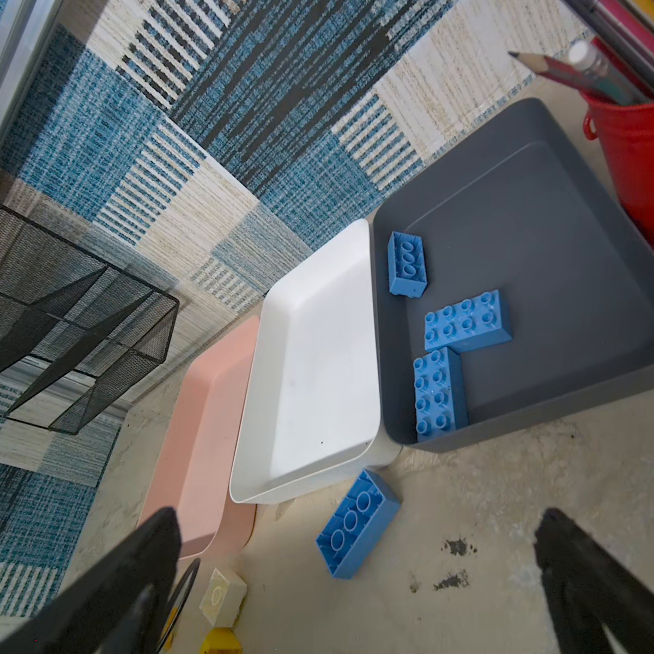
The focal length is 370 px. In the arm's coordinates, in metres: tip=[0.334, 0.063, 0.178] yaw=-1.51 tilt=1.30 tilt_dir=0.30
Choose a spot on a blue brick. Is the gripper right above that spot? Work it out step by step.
Blue brick: pixel (406, 268)
Going straight down, the gripper lands at: (567, 605)
Error right in the picture ~ -0.043 m
Error up in the picture ~ 0.247 m
Picture right, in the arm's axes = (cos(yaw), sin(yaw)) = (cos(-1.51), sin(-1.51)) = (0.061, -0.998)
Picture up, in the arm's axes = (-sin(yaw), cos(yaw)) = (0.998, 0.061)
Move = error right * picture right + error up * picture up = -0.043 * (0.061, -0.998) + 0.247 * (0.998, 0.061) = (0.244, 0.058) m
Target = tip + move = (0.334, 0.063) + (0.244, 0.058) = (0.578, 0.121) m
Distance to move = sqrt(0.244**2 + 0.058**2) = 0.251 m
Lined up (within 0.02 m)? 0.251 >= 0.02, so no
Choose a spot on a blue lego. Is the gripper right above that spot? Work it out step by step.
Blue lego: pixel (468, 325)
Going straight down, the gripper lands at: (567, 605)
Error right in the picture ~ -0.001 m
Error up in the picture ~ 0.156 m
Picture right, in the arm's axes = (cos(yaw), sin(yaw)) = (cos(-1.51), sin(-1.51)) = (0.061, -0.998)
Picture up, in the arm's axes = (-sin(yaw), cos(yaw)) = (0.998, 0.061)
Move = error right * picture right + error up * picture up = -0.001 * (0.061, -0.998) + 0.156 * (0.998, 0.061) = (0.156, 0.011) m
Target = tip + move = (0.334, 0.063) + (0.156, 0.011) = (0.490, 0.074) m
Distance to move = sqrt(0.156**2 + 0.011**2) = 0.156 m
Lined up (within 0.02 m)? 0.156 >= 0.02, so no
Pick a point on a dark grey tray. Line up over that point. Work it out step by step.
Dark grey tray: pixel (523, 228)
Going straight down, the gripper lands at: (567, 605)
Error right in the picture ~ 0.059 m (measured in the arm's xy plane; from this camera angle, the point appears left of the landing spot)
Error up in the picture ~ 0.240 m
Picture right, in the arm's axes = (cos(yaw), sin(yaw)) = (cos(-1.51), sin(-1.51)) = (0.061, -0.998)
Picture up, in the arm's axes = (-sin(yaw), cos(yaw)) = (0.998, 0.061)
Move = error right * picture right + error up * picture up = 0.059 * (0.061, -0.998) + 0.240 * (0.998, 0.061) = (0.243, -0.044) m
Target = tip + move = (0.334, 0.063) + (0.243, -0.044) = (0.577, 0.019) m
Distance to move = sqrt(0.243**2 + (-0.044)**2) = 0.247 m
Lined up before moving (within 0.02 m)? 0.247 >= 0.02, so no
